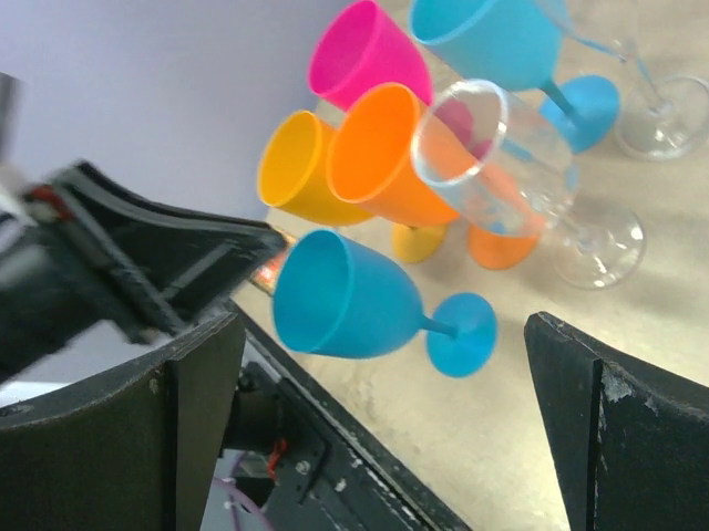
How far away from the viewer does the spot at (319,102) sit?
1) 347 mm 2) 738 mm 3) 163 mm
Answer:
2
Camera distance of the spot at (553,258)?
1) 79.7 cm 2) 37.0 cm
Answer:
2
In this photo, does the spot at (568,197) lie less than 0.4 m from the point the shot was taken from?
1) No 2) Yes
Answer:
2
